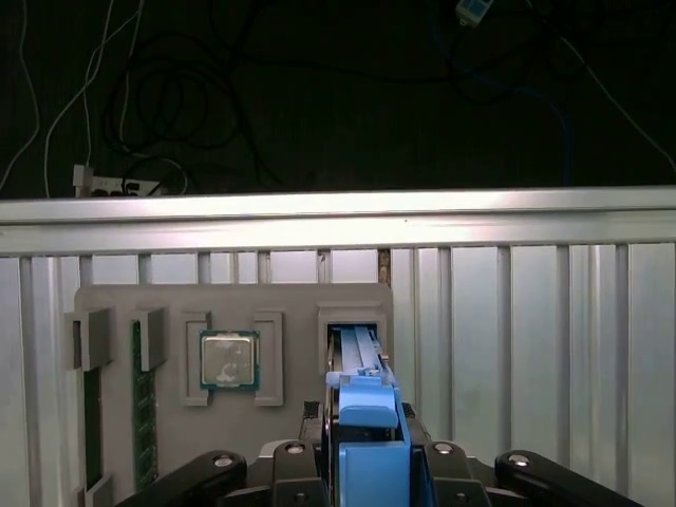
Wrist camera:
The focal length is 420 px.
Q1. teleop here, will the processor chip fit between the pads at 2 cm open? (Y/N)
A1. N

